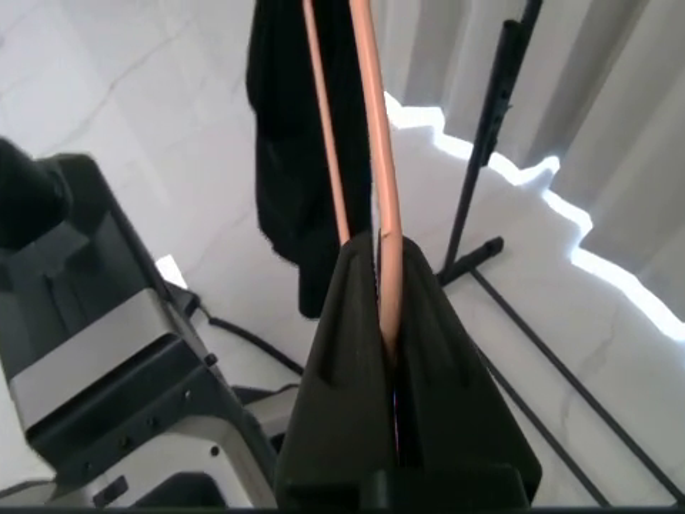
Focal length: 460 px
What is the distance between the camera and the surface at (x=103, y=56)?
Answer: 1.76 metres.
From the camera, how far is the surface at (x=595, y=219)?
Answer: 1.33 metres.
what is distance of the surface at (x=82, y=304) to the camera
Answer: 0.40 metres.
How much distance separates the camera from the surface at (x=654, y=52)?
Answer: 1.04 metres.
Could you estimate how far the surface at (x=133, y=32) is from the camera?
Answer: 1.82 metres.
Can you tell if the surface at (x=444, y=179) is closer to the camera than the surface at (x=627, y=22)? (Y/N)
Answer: N.
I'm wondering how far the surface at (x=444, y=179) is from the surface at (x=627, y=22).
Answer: 0.60 metres.
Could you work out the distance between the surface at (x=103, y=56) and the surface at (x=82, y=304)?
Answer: 1.74 metres.
